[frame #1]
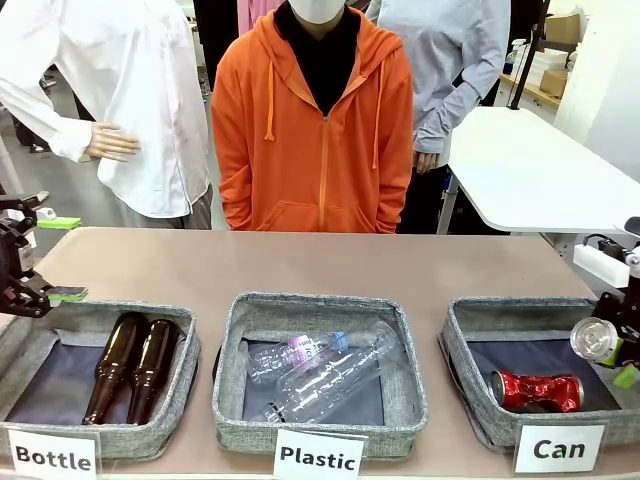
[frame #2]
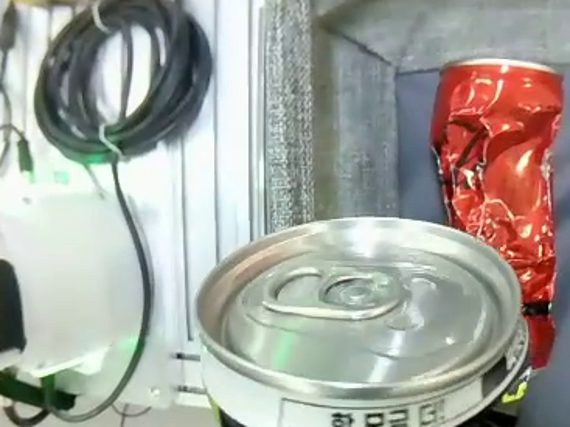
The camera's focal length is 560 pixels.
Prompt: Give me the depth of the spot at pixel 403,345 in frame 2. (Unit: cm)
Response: around 9.3 centimetres

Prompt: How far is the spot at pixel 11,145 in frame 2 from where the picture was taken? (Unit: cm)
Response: around 49.9 centimetres

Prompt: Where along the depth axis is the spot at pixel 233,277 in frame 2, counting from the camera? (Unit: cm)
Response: around 11.3 centimetres

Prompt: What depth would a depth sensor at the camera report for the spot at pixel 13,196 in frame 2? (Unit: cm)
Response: around 39.3 centimetres

